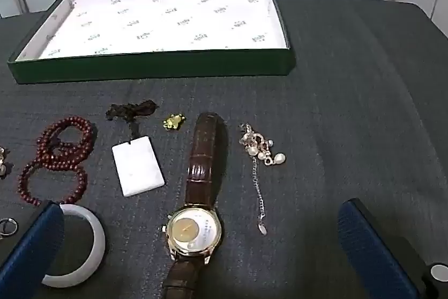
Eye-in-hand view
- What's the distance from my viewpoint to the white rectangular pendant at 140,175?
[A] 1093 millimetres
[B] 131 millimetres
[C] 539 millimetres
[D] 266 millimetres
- [D]
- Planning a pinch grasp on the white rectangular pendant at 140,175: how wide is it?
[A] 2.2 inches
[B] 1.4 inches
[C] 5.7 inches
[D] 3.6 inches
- [B]
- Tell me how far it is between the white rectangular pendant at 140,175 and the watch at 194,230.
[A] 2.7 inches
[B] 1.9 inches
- [A]
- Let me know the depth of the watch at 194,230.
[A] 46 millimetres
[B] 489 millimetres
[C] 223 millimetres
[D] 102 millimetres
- [C]
